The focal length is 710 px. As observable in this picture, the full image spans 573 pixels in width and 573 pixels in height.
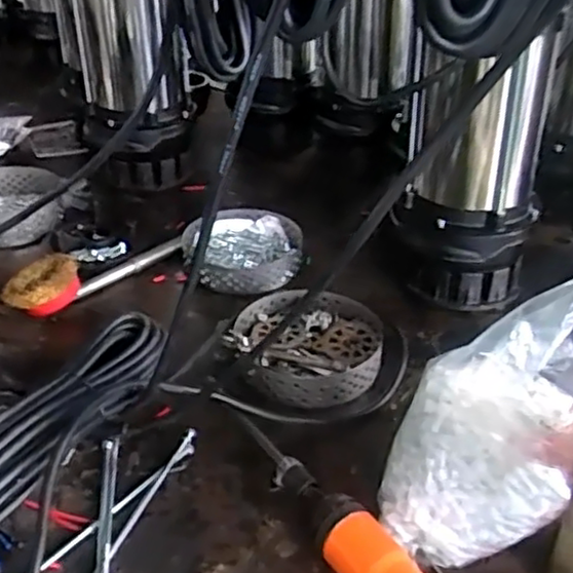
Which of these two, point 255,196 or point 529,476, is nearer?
point 529,476

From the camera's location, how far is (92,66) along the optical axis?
901mm

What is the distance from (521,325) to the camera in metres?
0.465

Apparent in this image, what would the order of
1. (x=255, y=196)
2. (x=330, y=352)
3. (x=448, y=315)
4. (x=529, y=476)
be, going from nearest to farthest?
(x=529, y=476)
(x=330, y=352)
(x=448, y=315)
(x=255, y=196)

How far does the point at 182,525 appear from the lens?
511 mm

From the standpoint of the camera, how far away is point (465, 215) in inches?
26.54

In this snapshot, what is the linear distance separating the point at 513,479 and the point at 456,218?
1.027ft

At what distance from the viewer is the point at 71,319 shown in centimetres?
71.0

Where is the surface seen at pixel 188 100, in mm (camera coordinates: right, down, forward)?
(-132, -252, 957)

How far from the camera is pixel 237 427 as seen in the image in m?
0.577

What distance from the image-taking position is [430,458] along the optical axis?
1.501ft

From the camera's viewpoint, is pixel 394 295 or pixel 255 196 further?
pixel 255 196

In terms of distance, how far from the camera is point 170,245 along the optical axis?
80.8cm

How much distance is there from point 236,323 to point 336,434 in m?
0.142

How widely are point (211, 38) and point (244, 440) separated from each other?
0.306 meters

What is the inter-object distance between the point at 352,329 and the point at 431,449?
22.2 cm

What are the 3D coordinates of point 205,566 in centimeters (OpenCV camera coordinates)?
(-5.4, 18.7, 48.2)

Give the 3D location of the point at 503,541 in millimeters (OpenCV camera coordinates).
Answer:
(137, 161, 456)

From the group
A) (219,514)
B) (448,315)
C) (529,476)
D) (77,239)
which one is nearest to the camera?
(529,476)

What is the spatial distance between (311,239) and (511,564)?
452mm

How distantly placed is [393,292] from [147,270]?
0.268 m

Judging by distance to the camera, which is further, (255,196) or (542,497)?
(255,196)

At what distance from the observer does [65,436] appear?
1.637ft
